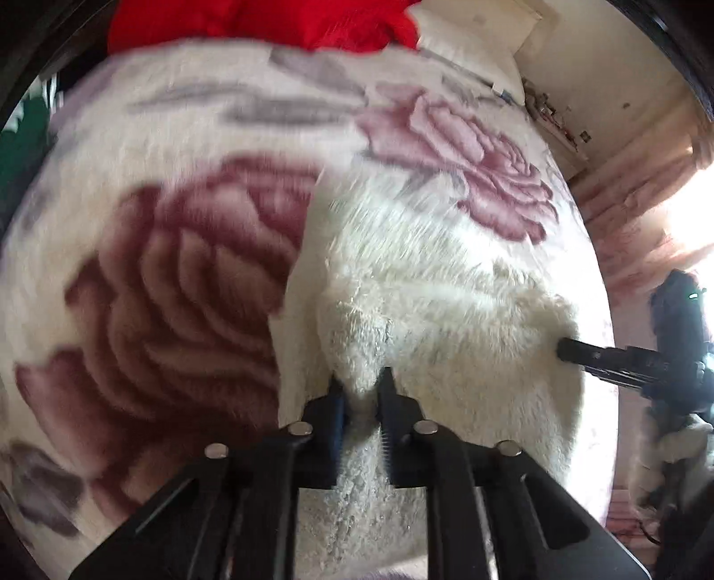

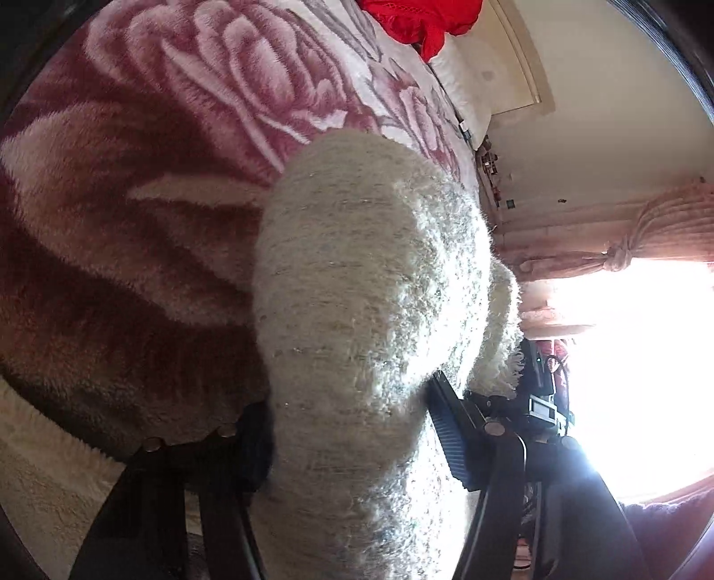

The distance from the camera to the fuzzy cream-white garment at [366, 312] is 92 millimeters.
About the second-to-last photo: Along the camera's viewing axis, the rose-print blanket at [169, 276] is 195 millimeters out.
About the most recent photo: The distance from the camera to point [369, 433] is 91 millimeters.
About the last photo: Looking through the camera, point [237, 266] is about 138 millimeters away.
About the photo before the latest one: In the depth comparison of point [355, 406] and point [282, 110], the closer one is point [355, 406].
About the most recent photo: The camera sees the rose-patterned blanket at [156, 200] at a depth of 98 millimeters.
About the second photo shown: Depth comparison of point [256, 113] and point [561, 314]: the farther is point [561, 314].
